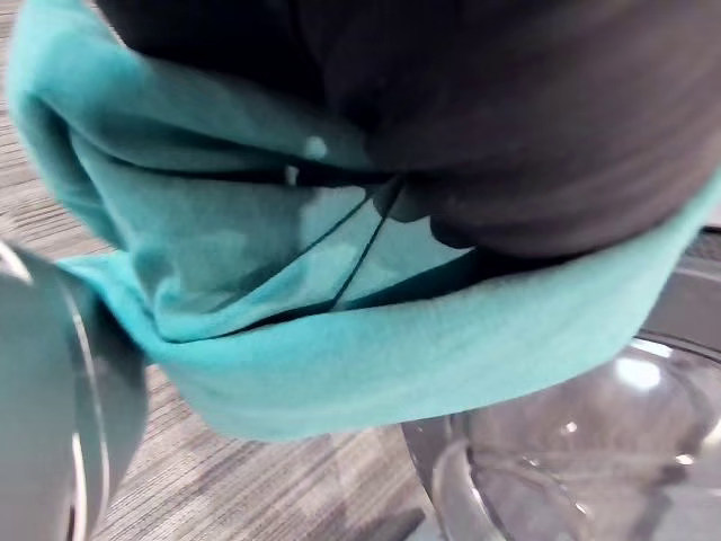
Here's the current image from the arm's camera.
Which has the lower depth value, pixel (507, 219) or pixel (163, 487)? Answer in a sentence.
Pixel (507, 219) is in front.
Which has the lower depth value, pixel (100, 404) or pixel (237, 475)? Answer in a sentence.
Pixel (100, 404) is in front.
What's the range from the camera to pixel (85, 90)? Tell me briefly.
Approximately 6.1 cm.
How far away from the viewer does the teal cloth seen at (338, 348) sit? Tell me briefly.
Roughly 7.8 cm from the viewpoint.
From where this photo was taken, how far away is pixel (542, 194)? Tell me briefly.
Depth: 6.3 cm.
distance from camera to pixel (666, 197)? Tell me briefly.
Depth: 6.5 cm.
